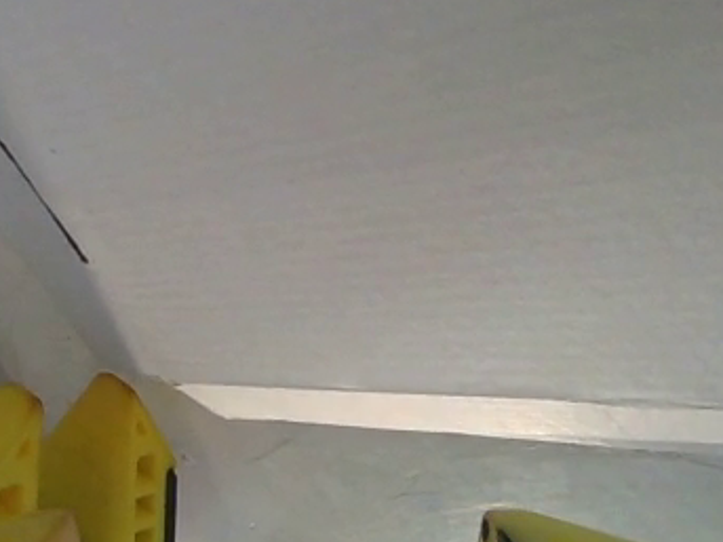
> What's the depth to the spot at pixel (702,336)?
Depth: 6.8 in.
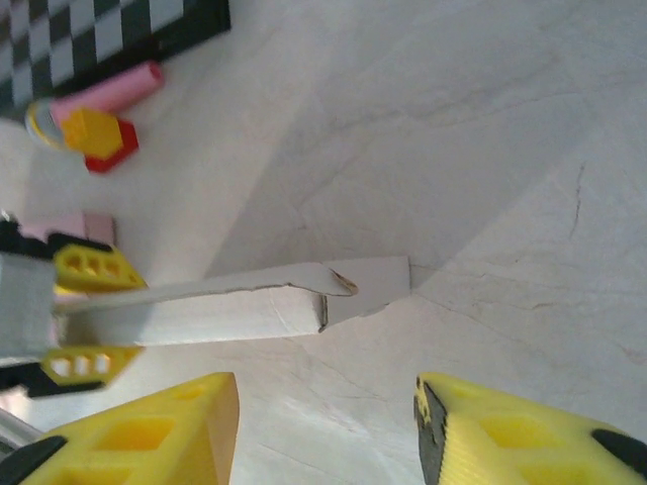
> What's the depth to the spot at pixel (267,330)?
Depth: 6.5 in.
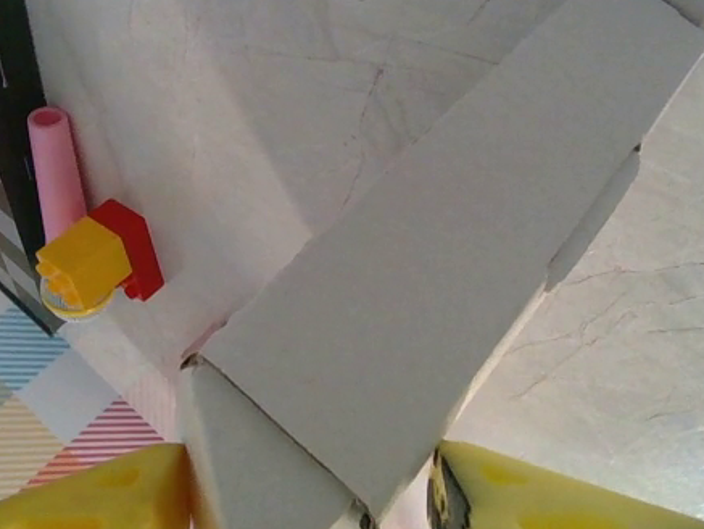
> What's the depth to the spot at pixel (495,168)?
Depth: 4.3 in.
